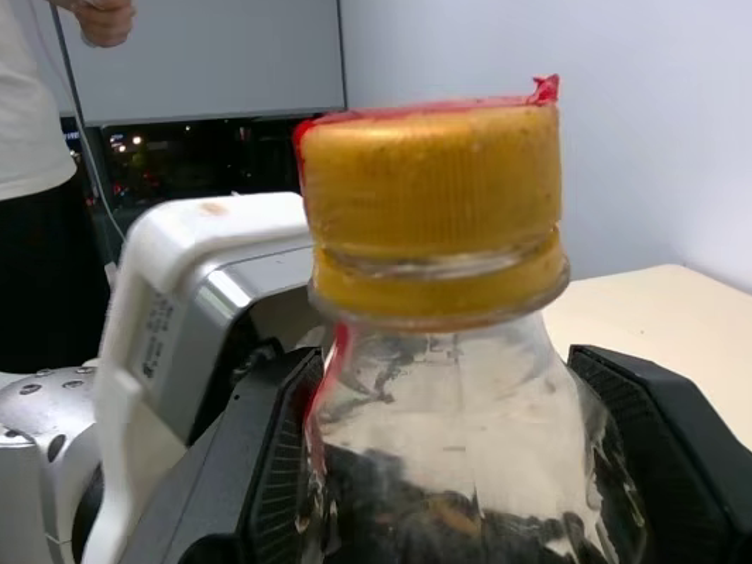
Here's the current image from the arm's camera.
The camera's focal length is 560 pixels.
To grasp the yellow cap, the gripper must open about 3 cm.
